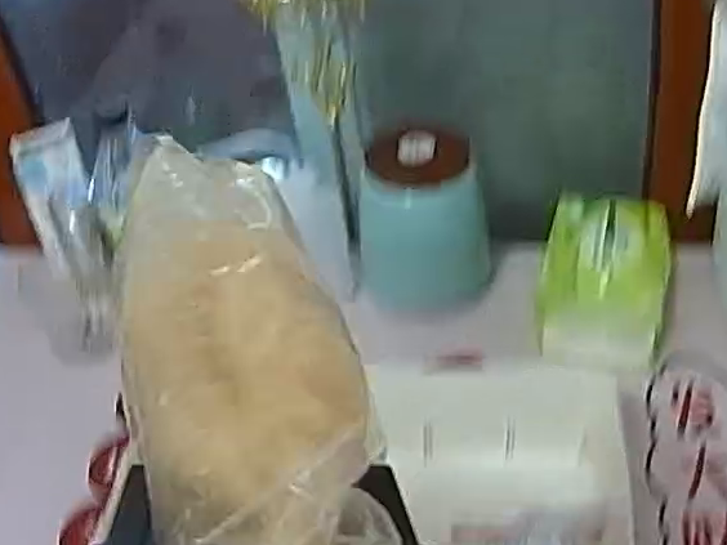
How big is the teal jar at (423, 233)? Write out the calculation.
True size ~ 15.3 cm
Opposite edges: (417, 126), (428, 312)
Size in the image = sqrt((428 - 417)**2 + (312 - 126)**2) = 186 px
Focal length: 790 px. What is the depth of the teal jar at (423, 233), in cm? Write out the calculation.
Depth = focal length * true size / size in the image = 790 * 15.3 / 186 = 65.0 cm
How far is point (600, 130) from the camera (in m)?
0.64
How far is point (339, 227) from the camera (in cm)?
64.4
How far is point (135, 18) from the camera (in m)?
0.66
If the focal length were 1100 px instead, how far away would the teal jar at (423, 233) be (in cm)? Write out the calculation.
Depth = focal length * true size / size in the image = 1100 * 15.3 / 186 = 90.5 cm
